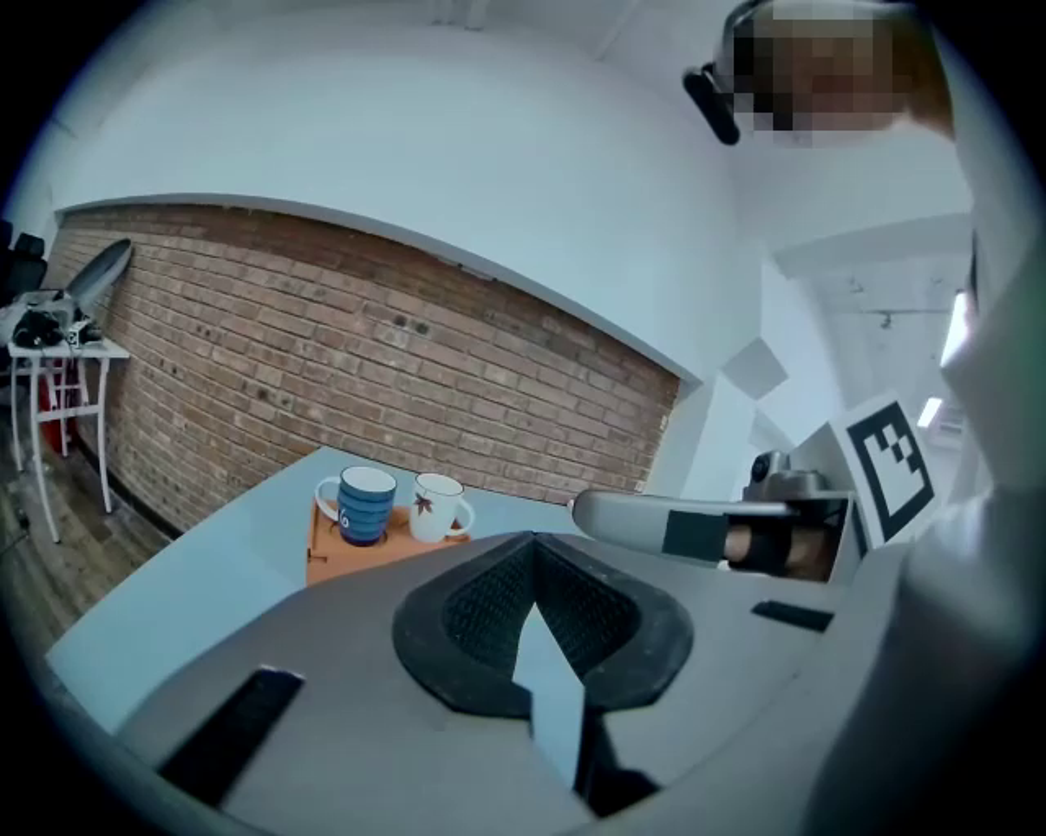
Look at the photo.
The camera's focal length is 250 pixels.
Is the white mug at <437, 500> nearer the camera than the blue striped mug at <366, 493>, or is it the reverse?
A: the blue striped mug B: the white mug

A

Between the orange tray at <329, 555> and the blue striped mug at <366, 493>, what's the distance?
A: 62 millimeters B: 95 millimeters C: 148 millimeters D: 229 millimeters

B

